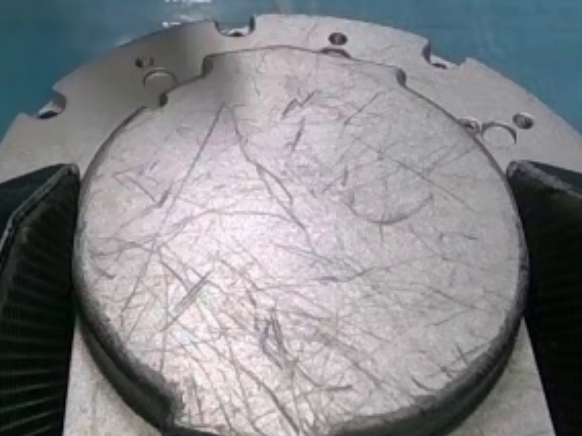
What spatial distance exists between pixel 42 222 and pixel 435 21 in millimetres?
147

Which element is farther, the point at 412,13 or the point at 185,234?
the point at 412,13

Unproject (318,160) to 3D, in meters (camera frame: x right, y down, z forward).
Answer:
(0.003, -0.007, 0.097)

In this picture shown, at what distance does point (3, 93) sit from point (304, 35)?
0.09 meters

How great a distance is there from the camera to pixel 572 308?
92 mm

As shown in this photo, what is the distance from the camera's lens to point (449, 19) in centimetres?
20.8

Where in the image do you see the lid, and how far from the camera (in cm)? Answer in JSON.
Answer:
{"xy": [257, 297], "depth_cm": 8.6}

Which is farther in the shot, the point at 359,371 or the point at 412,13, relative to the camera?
the point at 412,13

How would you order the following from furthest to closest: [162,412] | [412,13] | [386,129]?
[412,13], [386,129], [162,412]

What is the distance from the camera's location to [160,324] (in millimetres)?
83

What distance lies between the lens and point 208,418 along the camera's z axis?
0.255 ft

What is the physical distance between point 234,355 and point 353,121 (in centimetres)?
3.4

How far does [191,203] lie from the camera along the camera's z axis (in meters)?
0.09

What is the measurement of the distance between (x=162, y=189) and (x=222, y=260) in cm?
1.2

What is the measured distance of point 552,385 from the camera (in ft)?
0.31

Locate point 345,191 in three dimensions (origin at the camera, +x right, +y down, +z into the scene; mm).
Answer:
(6, -3, 95)

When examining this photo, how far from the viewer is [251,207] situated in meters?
0.09

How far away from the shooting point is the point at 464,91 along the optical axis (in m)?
0.12
